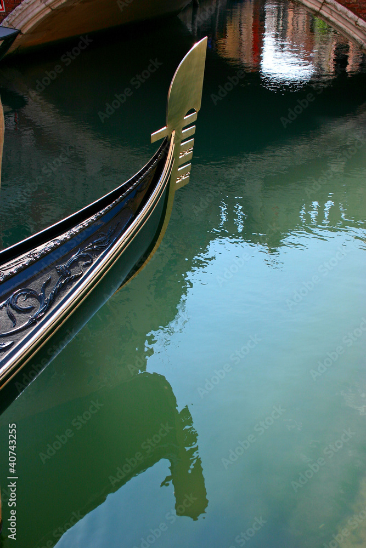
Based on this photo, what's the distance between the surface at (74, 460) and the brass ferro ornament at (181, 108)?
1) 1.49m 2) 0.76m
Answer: 1)
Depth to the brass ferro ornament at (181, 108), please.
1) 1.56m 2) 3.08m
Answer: 2)
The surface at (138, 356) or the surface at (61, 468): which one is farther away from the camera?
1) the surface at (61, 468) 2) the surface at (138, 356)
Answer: 2)
